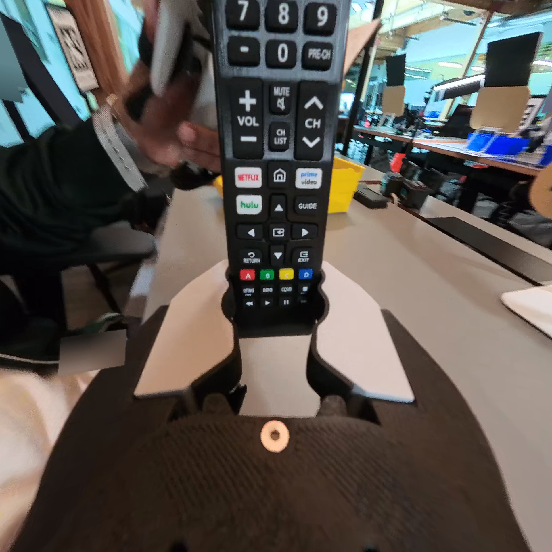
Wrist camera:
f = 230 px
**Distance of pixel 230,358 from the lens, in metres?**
0.072 metres

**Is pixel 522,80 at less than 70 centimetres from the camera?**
no

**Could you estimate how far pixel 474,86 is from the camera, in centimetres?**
160.8 centimetres

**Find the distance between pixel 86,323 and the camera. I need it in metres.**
1.073 metres

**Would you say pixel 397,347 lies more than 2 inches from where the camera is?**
yes

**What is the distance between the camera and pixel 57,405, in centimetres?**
20.3 centimetres

